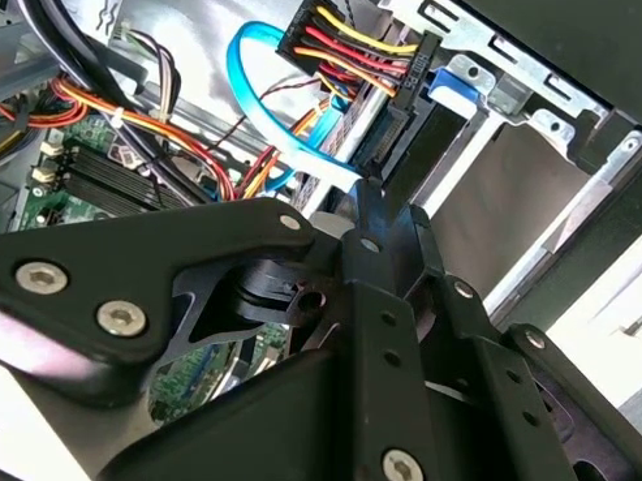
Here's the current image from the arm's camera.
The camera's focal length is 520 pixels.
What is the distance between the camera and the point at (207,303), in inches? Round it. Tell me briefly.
From the viewpoint of this photo, the point at (207,303) is 4 inches away.

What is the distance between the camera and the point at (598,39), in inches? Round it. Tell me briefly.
From the viewpoint of this photo, the point at (598,39) is 6 inches away.

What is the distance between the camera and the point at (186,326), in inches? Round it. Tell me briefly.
From the viewpoint of this photo, the point at (186,326) is 4 inches away.

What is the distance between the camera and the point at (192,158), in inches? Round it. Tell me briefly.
From the viewpoint of this photo, the point at (192,158) is 12 inches away.

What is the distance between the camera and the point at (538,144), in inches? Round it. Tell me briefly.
From the viewpoint of this photo, the point at (538,144) is 10 inches away.

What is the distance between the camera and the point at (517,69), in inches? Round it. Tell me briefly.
From the viewpoint of this photo, the point at (517,69) is 6 inches away.

